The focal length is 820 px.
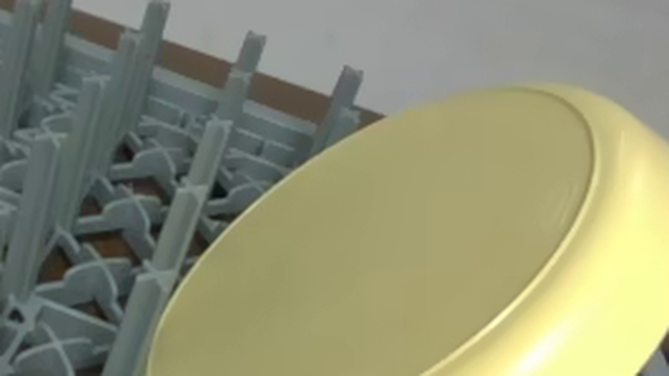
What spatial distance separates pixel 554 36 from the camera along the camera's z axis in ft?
2.006

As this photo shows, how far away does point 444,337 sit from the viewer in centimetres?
19.6

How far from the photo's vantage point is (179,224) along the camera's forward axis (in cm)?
28.6

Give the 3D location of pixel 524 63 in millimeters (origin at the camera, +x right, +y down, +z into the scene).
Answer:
(132, -90, 621)

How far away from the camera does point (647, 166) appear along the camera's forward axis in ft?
0.723

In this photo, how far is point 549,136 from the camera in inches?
9.58

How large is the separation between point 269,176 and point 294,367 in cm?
25.5

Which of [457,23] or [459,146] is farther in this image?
[457,23]

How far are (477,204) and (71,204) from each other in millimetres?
192

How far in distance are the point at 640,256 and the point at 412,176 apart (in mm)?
85

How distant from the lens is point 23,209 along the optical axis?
0.939 feet

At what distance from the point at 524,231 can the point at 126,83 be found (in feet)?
0.820

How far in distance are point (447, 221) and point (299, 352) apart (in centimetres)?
5.5

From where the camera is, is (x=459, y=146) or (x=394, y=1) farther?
(x=394, y=1)

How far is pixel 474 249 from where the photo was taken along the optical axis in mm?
219

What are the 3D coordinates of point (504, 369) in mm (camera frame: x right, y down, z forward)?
(35, 39, 185)

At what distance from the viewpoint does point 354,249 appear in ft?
0.829

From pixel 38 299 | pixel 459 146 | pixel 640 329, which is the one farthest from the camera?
pixel 38 299

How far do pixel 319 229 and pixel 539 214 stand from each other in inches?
3.27

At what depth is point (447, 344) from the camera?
0.193 metres

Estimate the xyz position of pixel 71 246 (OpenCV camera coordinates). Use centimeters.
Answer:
(-11.7, 2.7, 35.0)

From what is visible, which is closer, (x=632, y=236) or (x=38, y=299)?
(x=632, y=236)

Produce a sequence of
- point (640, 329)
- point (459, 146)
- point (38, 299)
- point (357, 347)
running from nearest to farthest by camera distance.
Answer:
point (640, 329) → point (357, 347) → point (459, 146) → point (38, 299)
